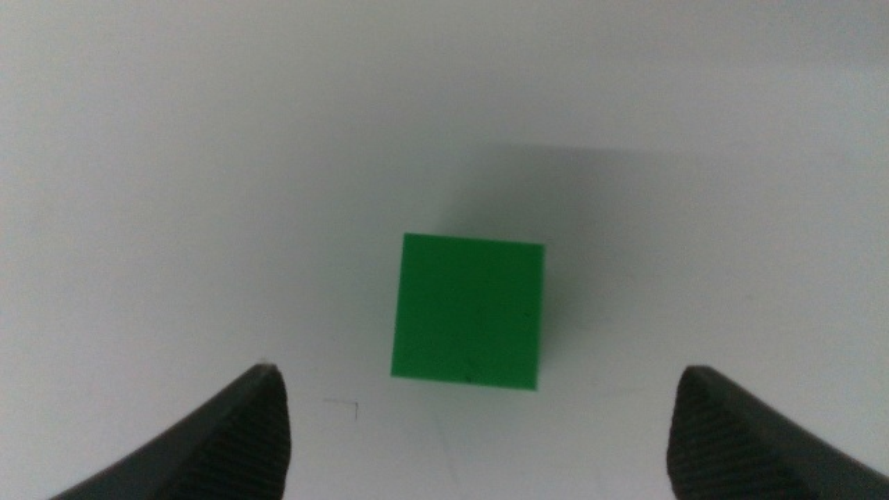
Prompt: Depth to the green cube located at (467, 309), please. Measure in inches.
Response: 8.4 in

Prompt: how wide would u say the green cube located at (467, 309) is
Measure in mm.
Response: 49 mm

